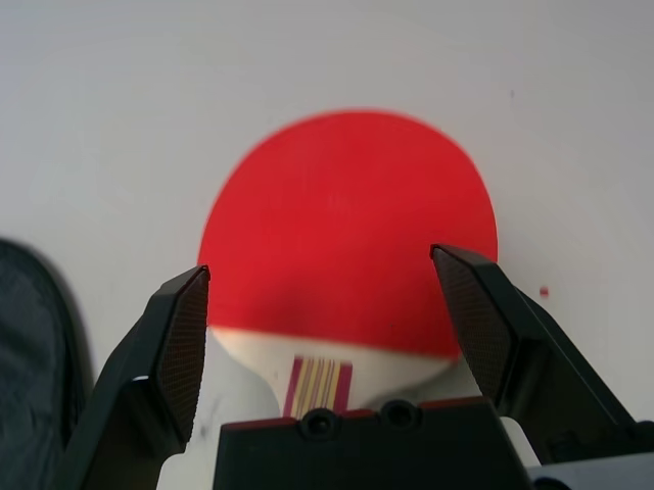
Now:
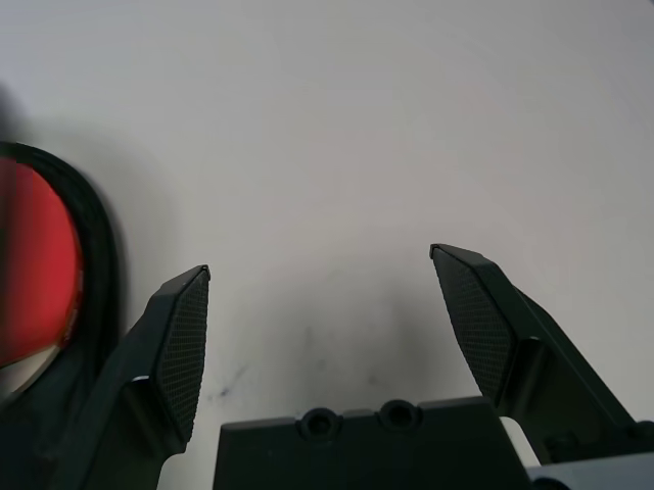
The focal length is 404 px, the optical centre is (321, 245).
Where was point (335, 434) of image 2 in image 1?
on the gripper
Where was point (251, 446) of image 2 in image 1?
on the gripper
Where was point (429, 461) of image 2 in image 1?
on the gripper
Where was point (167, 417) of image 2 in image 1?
on the gripper
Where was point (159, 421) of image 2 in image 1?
on the gripper
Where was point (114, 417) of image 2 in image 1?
on the gripper
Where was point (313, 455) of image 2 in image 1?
on the gripper
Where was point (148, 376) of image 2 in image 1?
on the gripper
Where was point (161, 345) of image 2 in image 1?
on the gripper
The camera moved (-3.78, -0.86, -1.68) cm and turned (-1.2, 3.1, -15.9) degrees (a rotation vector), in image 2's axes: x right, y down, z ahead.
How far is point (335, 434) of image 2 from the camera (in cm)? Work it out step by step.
Match in image 1: it moves with the camera, so can't triangulate
Depth ≈ 6.4 cm
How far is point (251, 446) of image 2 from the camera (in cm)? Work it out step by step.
Match in image 1: it moves with the camera, so can't triangulate
Depth ≈ 6.3 cm
